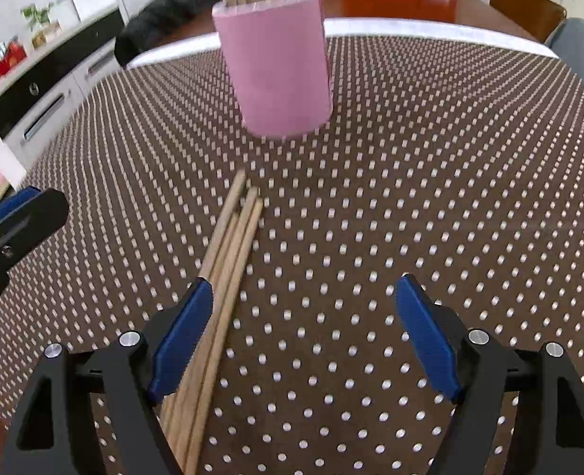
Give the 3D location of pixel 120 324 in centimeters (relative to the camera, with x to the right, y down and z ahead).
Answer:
(-10.9, 5.8, 15.8)

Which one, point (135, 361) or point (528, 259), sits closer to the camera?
point (135, 361)

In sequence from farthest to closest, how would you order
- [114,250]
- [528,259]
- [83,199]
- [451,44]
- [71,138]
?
1. [71,138]
2. [451,44]
3. [83,199]
4. [114,250]
5. [528,259]

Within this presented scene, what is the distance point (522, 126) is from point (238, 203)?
256mm

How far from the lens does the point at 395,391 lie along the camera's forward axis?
0.381ft

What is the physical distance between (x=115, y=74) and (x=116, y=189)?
36.8 centimetres

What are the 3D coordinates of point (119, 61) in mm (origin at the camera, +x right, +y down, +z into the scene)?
(-487, -462, 591)

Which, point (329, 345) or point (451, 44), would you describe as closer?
point (329, 345)

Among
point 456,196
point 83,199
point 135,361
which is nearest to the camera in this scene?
point 135,361

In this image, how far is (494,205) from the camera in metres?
0.158

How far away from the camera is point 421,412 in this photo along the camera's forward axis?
10.8cm

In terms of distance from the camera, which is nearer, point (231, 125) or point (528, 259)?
point (528, 259)

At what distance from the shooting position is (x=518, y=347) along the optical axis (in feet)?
0.358

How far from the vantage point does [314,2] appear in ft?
0.477

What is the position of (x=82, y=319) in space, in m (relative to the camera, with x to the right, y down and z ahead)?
(-0.148, 0.063, 0.162)

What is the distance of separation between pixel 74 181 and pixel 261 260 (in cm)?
24.8

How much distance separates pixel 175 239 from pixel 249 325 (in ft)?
0.269

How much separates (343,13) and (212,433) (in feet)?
1.944

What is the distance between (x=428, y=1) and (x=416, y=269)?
0.675 m

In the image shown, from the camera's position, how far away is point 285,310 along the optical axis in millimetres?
149

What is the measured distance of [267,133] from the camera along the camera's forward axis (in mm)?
224

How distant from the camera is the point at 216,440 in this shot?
0.115m

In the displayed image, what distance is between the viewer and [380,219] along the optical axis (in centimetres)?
16.8
